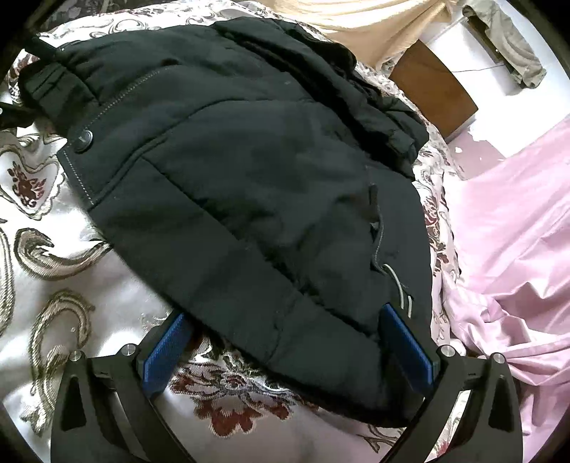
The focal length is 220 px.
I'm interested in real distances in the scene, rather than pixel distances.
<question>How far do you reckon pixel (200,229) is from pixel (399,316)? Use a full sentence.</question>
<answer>A straight line from pixel (200,229) to pixel (399,316) would be 10.8 cm long.</answer>
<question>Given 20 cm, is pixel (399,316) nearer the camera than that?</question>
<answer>Yes</answer>
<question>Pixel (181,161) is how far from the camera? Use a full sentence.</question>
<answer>The range from the camera to pixel (181,161) is 10.8 cm.</answer>
